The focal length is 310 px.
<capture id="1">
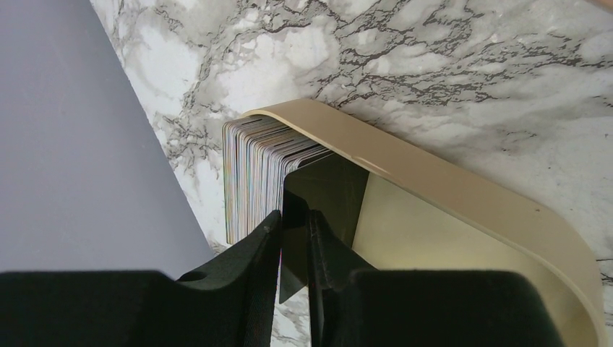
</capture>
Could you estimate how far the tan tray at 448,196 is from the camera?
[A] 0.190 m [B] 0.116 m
B

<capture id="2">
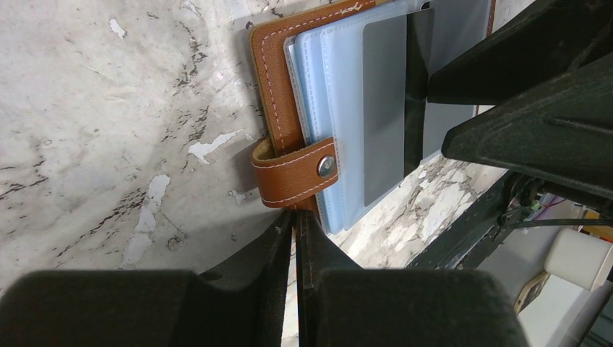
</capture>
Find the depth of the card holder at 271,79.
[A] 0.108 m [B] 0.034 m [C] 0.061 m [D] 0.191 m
A

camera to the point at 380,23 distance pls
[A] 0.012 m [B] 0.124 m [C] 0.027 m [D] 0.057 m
B

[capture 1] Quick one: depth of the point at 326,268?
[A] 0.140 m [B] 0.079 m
B

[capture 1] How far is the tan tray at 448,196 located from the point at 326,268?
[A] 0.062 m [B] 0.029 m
A

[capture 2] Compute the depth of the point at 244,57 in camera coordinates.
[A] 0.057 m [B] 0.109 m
B

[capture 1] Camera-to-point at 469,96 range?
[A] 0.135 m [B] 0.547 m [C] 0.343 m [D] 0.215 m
A

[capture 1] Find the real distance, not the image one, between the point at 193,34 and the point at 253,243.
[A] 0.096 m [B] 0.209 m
B

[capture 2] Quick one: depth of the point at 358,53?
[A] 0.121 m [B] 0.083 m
A

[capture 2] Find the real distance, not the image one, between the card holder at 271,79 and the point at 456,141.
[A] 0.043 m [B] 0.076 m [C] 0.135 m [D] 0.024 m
B

